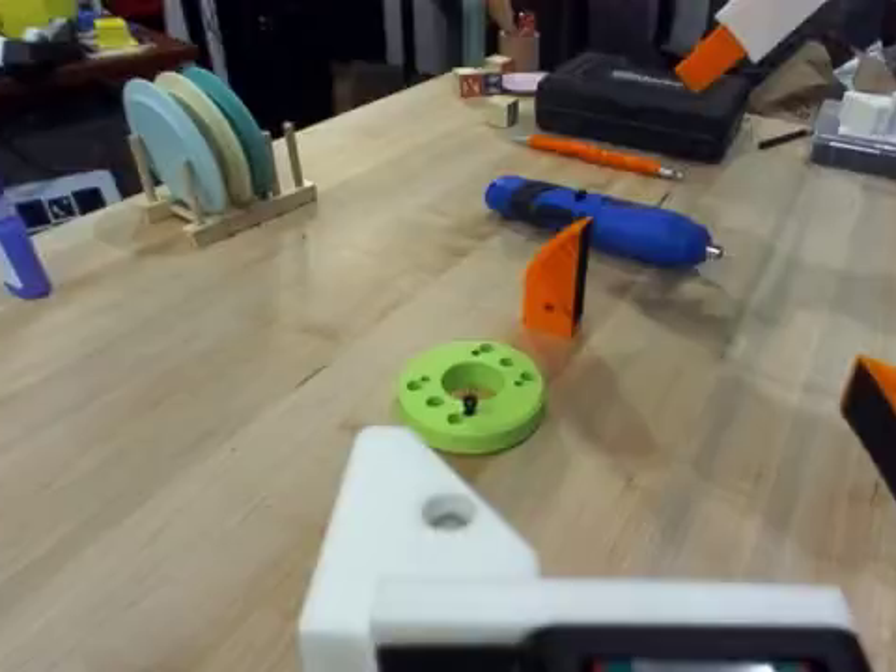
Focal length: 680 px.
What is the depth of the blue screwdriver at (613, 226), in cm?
60.2
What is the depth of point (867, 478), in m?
0.394
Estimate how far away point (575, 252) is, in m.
0.450
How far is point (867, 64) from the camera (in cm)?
82.8
